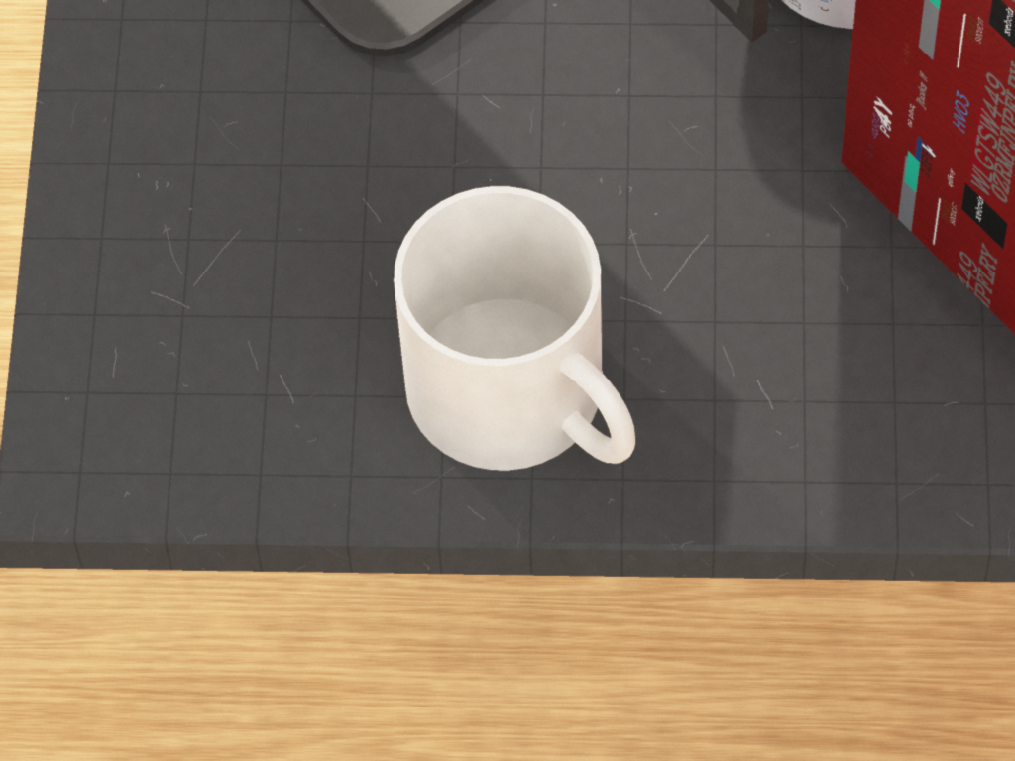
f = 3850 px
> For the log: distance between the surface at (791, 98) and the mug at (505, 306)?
Roughly 17 cm
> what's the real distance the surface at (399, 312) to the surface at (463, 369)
Roughly 4 cm
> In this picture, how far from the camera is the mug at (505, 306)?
Roughly 165 cm
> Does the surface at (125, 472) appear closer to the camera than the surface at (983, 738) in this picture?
Yes
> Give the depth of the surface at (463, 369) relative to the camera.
Roughly 155 cm
